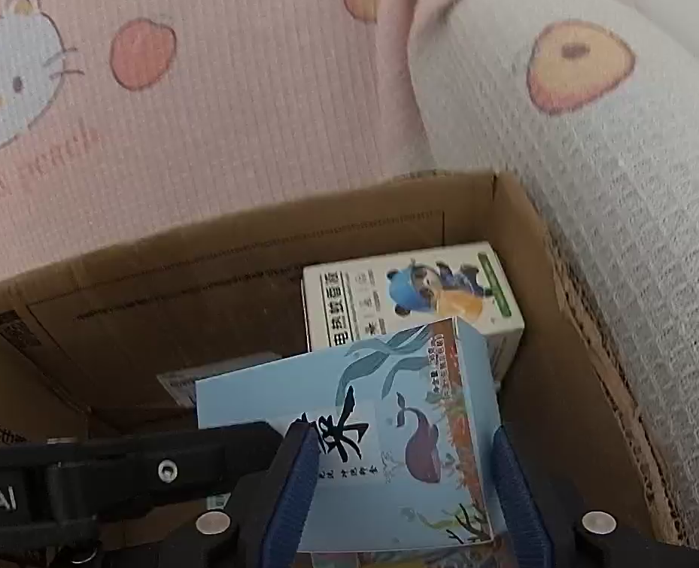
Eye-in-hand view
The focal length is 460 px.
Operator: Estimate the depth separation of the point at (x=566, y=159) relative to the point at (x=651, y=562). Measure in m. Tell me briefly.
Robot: 0.121 m behind.
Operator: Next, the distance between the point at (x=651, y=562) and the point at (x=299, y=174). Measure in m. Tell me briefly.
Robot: About 0.389 m apart.
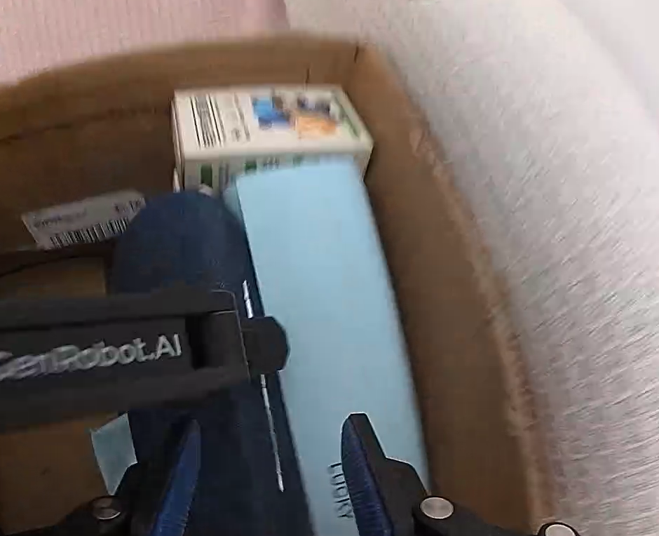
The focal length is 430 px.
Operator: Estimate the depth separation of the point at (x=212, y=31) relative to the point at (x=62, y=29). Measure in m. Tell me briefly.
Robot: 0.101 m behind.
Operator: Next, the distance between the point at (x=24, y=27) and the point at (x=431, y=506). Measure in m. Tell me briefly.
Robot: About 0.548 m apart.
